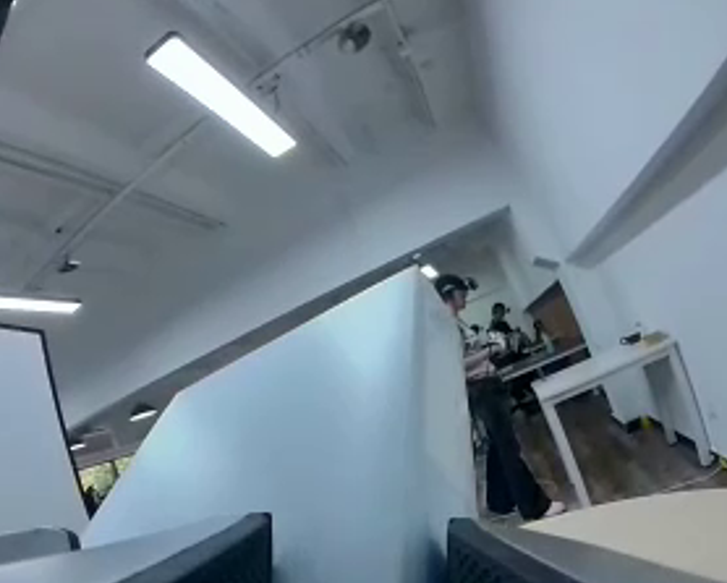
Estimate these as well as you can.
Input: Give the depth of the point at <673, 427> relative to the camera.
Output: 2.09 metres
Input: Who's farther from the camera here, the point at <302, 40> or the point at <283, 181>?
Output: the point at <283, 181>
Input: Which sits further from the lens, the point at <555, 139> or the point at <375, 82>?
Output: the point at <375, 82>
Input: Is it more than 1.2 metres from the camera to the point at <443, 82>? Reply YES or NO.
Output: YES
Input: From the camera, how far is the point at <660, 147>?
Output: 1.09 metres
